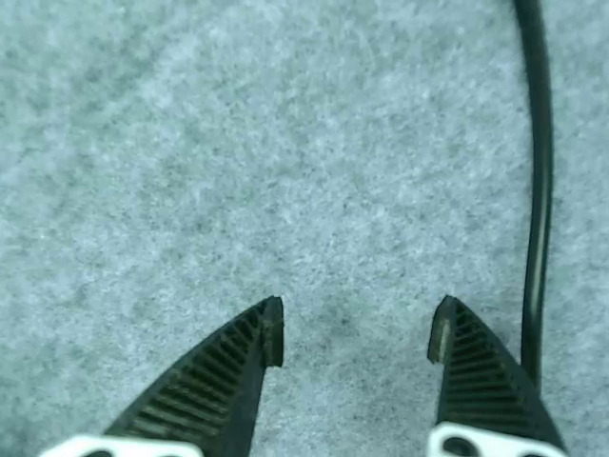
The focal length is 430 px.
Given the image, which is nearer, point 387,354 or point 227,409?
point 227,409

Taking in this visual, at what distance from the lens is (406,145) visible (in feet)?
0.395

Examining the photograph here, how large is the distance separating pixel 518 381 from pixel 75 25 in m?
0.138

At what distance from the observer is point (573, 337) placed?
140mm

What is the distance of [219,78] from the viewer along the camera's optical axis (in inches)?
4.56

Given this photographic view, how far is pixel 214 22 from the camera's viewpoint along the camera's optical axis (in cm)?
11.1

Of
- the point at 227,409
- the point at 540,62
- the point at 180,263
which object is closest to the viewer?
the point at 227,409

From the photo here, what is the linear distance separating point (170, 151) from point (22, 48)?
0.047 metres

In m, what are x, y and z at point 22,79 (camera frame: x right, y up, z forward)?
(-0.081, 0.041, 0.118)

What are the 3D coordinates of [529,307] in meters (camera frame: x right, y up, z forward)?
(0.065, -0.024, 0.131)

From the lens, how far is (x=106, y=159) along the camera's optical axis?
12.4 cm

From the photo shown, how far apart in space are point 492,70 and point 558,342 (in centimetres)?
9.0

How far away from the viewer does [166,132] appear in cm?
12.1

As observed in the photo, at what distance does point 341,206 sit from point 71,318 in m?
0.097

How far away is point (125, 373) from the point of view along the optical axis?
5.91 inches

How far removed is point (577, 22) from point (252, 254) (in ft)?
0.355

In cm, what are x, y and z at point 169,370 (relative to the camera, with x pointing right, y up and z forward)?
(-3.2, -3.1, 9.4)

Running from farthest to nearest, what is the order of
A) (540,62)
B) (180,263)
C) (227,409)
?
(180,263)
(540,62)
(227,409)

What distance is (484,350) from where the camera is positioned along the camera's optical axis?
0.327 ft

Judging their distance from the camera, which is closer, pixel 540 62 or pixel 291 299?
pixel 540 62

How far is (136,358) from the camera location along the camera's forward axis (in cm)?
14.8

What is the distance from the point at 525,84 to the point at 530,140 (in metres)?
0.015

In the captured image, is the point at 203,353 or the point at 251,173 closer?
the point at 203,353
